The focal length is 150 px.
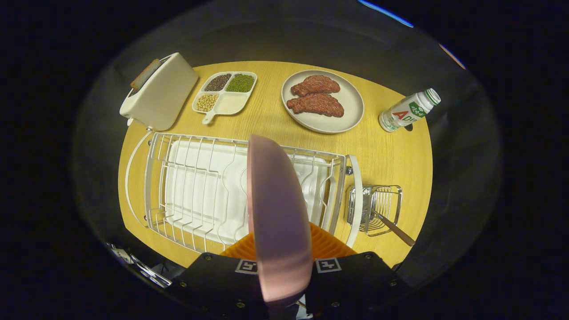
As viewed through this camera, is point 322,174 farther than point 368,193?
Yes

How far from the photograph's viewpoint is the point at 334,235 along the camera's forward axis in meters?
0.27

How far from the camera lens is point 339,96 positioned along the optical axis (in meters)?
0.32

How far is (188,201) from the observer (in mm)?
263

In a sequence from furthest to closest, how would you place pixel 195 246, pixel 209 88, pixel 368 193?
1. pixel 209 88
2. pixel 195 246
3. pixel 368 193

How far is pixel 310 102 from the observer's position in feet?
0.97

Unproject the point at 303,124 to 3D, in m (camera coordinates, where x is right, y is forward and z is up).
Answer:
(0.030, 0.285, 0.097)

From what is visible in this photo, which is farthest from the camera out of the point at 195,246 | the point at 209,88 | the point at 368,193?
the point at 209,88

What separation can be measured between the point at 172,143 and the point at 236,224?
0.27 metres

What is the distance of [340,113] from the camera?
300mm

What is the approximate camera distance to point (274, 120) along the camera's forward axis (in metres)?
0.31

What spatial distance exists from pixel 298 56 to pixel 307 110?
0.765 feet

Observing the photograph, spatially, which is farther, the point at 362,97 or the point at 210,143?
the point at 362,97

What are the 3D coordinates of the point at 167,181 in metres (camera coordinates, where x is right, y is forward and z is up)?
(-0.296, 0.263, -0.044)

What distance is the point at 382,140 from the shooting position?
0.30m

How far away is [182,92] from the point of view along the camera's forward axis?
265mm

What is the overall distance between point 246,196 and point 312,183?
0.13 m

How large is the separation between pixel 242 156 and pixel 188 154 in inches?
5.29

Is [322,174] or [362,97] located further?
[362,97]

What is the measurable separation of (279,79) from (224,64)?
0.22 metres

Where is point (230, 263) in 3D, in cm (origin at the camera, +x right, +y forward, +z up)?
(-3.4, 6.1, -6.5)

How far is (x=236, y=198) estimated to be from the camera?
0.27 metres

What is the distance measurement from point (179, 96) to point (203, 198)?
31.1 centimetres
